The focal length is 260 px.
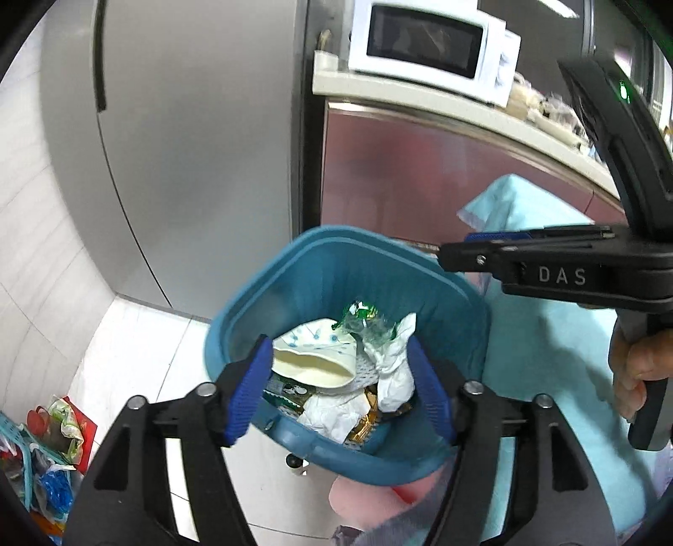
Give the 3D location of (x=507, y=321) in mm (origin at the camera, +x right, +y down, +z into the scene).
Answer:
(130, 38, 169)

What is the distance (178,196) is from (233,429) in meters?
0.571

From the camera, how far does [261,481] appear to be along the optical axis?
1.872ft

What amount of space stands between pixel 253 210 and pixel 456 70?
58.3 centimetres

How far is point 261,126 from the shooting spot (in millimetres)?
375

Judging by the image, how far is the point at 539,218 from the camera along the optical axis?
0.247 meters

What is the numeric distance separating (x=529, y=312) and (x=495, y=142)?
0.422 m

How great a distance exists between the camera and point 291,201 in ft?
1.620

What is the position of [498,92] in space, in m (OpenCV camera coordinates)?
(0.428, -0.485, 0.470)

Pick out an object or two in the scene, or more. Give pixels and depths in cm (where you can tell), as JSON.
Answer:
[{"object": "microwave", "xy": [425, 42]}, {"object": "grey fridge", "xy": [189, 147], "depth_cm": 39.9}, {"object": "crushed paper cup", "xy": [311, 357]}, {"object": "clear green wrapper", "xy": [366, 321]}, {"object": "blue bin", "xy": [337, 237], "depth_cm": 25.0}]

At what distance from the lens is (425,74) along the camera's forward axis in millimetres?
462

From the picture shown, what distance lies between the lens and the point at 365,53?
0.467 meters

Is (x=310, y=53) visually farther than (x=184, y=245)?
No

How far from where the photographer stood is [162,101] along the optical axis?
0.321 meters

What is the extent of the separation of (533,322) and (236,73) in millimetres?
494

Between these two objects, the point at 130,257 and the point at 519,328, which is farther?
the point at 130,257

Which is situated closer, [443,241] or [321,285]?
[321,285]

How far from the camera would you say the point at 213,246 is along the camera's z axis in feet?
1.916
